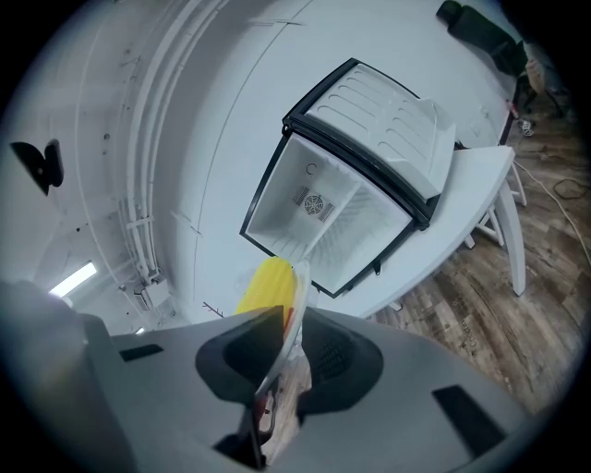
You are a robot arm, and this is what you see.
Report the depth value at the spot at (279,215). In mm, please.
676 mm
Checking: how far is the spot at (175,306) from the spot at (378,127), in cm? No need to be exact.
578 cm
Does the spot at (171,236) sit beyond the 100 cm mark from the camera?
yep
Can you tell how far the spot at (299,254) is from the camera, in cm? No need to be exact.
58 cm
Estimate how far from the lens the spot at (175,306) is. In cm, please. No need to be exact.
352 cm
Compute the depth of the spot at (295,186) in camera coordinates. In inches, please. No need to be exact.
23 in
